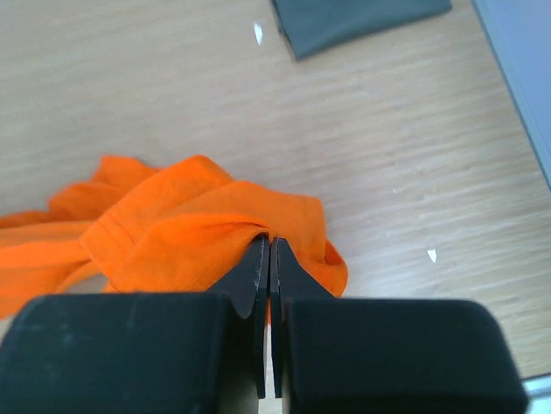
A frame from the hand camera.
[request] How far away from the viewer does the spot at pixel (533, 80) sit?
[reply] Its depth is about 42.5 cm.
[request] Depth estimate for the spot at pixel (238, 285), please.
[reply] Looks like 9.1 cm.
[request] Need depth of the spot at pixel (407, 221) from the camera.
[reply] Close to 41.8 cm.
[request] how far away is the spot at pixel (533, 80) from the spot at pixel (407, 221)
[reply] Around 24.1 cm, point to point.
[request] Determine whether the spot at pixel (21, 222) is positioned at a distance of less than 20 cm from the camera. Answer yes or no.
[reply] no
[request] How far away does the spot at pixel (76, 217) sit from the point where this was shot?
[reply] Its depth is about 42.9 cm.
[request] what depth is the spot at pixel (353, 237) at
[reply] 41.9 cm or so.
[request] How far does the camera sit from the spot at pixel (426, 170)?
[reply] It's about 42.8 cm away.
